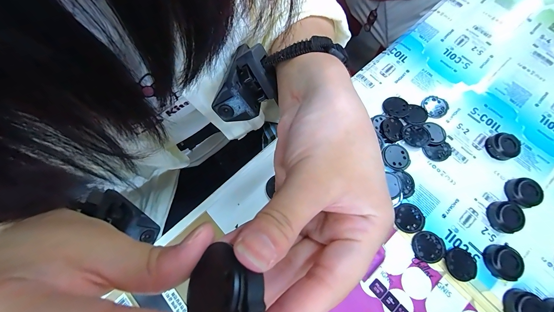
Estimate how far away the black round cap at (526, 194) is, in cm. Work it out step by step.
Endpoints: (504, 192), (543, 192)
Physical size ≈ 4.1 cm
Size in the image = 543 - 504 = 39 px
Focal length ≈ 240 px
Depth = focal length * physical size / size in the image = 240 * 4.1 / 39 = 25.2 cm
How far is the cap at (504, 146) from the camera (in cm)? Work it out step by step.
Endpoints: (484, 145), (521, 145)
Physical size ≈ 4.1 cm
Size in the image = 521 - 484 = 37 px
Depth = focal length * physical size / size in the image = 240 * 4.1 / 37 = 26.6 cm
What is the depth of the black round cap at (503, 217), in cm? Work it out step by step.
Endpoints: (486, 217), (525, 217)
Physical size ≈ 3.9 cm
Size in the image = 525 - 486 = 39 px
Depth = focal length * physical size / size in the image = 240 * 3.9 / 39 = 24.0 cm
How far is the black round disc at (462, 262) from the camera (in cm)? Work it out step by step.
Endpoints: (460, 248), (460, 281)
Physical size ≈ 3.2 cm
Size in the image = 281 - 248 = 33 px
Depth = focal length * physical size / size in the image = 240 * 3.2 / 33 = 23.3 cm
